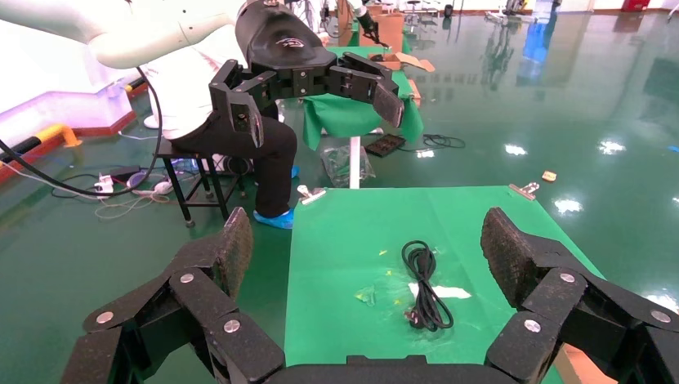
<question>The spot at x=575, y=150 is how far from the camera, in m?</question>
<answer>2.304</answer>
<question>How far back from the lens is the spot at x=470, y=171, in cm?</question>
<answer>214.3</answer>
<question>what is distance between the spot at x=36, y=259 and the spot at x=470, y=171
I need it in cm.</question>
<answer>215.5</answer>
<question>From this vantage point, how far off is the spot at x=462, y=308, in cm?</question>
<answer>62.9</answer>
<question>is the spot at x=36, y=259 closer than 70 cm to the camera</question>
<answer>No</answer>
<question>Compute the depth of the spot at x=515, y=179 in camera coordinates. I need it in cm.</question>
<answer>206.5</answer>
